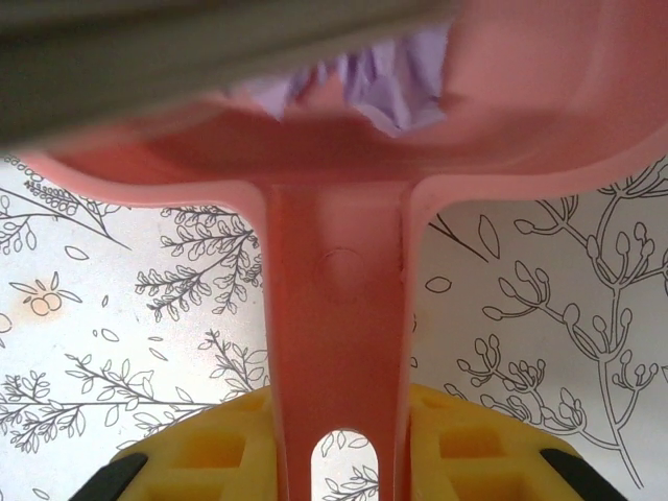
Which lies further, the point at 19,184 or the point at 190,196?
the point at 19,184

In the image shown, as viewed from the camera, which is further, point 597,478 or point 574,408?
point 574,408

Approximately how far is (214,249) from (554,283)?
0.284 ft

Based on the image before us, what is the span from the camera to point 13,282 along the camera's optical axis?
0.357ft

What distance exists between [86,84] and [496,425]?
11.2cm

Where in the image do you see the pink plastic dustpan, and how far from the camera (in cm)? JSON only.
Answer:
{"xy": [334, 314], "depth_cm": 7.1}

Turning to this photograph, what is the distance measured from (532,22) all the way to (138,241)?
0.358 ft

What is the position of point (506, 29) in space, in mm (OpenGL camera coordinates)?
(39, 50, -92)

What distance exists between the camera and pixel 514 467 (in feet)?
0.207

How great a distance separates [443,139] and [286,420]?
7.1 centimetres

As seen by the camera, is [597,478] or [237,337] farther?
[237,337]

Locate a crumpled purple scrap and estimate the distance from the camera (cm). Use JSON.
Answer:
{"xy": [388, 82], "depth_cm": 9.6}

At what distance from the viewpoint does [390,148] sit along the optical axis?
0.098 metres

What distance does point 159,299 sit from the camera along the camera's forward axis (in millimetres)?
108

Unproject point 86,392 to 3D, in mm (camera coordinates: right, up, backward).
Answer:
(-70, -40, -113)

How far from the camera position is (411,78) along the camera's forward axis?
0.313ft

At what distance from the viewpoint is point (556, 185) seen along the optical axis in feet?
0.215

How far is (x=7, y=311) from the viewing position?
11.0 cm

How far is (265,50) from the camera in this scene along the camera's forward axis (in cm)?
9.7
